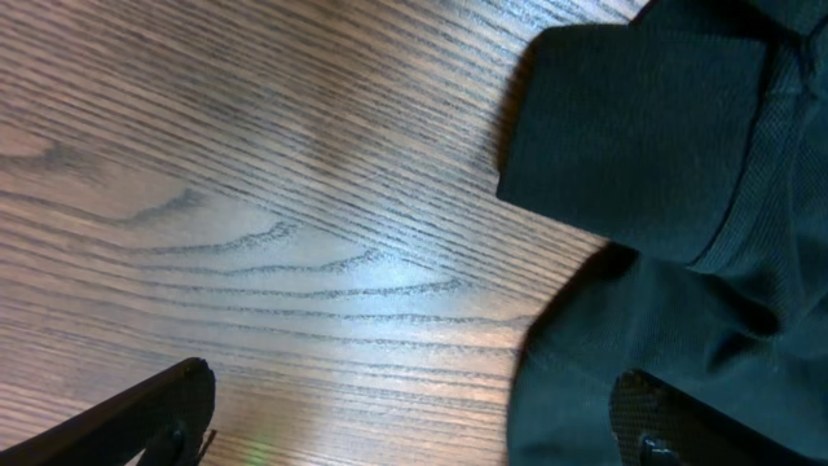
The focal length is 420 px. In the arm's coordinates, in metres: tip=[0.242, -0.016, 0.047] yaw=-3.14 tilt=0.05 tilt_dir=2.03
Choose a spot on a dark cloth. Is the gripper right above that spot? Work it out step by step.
Dark cloth: pixel (668, 153)
Where the gripper would land: (410, 251)
Gap right in the image ≈ 0.070 m
Gap up in the image ≈ 0.041 m
Image right, in the arm's axes = (cos(yaw), sin(yaw)) = (cos(-3.14), sin(-3.14)) = (-1.000, -0.002)
Image up, in the arm's axes = (-sin(yaw), cos(yaw)) = (0.002, -1.000)
Move = gap right × image right + gap up × image up = 0.070 × (-1.000, -0.002) + 0.041 × (0.002, -1.000) = (-0.070, -0.041) m
Target = tip + move = (0.242, -0.016) + (-0.070, -0.041) = (0.172, -0.057) m
Length of the move = √((-0.070)² + (-0.041)²) = 0.081 m
Lined up (within 0.02 m)? 0.081 ≥ 0.02, so no
